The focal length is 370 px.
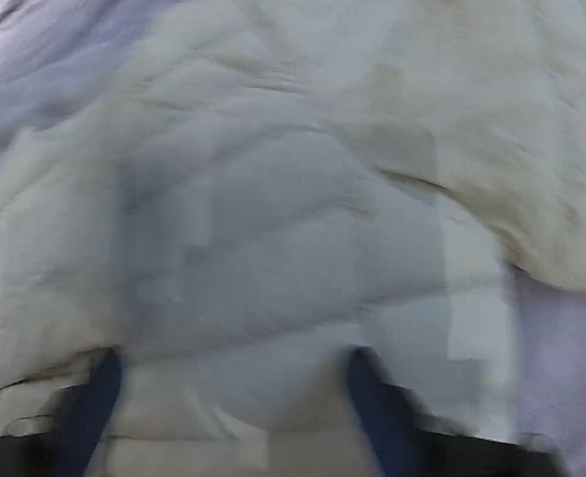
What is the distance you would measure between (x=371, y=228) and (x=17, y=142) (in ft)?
1.155

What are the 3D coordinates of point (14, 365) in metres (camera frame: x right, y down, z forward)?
(-0.200, 0.093, 0.196)

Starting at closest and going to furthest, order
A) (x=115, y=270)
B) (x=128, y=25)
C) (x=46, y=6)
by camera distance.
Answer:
(x=115, y=270) → (x=128, y=25) → (x=46, y=6)

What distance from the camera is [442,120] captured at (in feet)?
0.450

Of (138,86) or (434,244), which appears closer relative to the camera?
(434,244)

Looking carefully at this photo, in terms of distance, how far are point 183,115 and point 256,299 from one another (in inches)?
4.40

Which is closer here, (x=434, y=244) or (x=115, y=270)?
(x=434, y=244)

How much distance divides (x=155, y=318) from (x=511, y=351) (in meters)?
0.159

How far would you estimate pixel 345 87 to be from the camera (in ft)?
0.528

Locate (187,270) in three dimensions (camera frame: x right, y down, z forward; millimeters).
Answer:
(-47, 14, 157)

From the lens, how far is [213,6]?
20.9 centimetres

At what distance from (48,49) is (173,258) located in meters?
0.494

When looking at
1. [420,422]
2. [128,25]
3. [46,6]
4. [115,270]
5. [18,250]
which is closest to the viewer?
[420,422]

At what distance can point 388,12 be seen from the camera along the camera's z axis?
0.530 ft

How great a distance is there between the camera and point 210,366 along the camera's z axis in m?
0.145

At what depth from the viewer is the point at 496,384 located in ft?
0.374

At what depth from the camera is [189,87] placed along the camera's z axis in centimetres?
19.2

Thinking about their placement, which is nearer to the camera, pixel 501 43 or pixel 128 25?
pixel 501 43

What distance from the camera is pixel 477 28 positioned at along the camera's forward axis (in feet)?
0.434

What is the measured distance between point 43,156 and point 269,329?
10.18 inches

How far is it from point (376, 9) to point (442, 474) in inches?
7.93

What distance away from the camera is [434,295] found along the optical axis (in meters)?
0.127

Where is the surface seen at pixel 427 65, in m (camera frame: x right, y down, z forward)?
(0.064, -0.078, 0.144)
